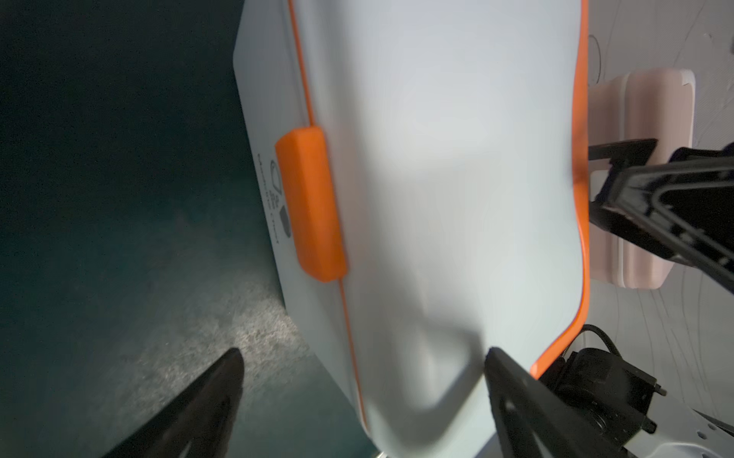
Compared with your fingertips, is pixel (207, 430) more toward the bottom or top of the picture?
bottom
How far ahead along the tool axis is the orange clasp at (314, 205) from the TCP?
~0.4 in
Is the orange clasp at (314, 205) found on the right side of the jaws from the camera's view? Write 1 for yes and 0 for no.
0
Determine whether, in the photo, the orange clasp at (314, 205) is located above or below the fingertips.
above
